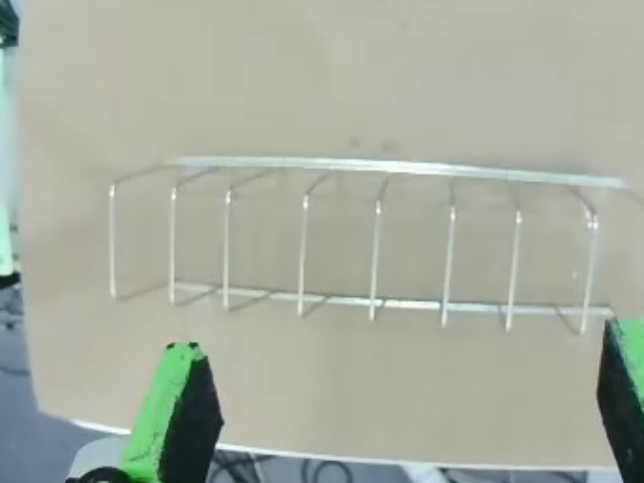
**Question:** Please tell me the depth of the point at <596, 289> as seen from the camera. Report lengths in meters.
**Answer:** 0.424m

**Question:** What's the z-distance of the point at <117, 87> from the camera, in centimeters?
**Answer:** 47.0cm

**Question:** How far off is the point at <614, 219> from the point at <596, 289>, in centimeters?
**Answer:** 4.8cm

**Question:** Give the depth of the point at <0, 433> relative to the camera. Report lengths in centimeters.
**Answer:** 169.9cm

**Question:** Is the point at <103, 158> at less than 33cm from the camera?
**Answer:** No

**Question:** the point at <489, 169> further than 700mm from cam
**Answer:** No

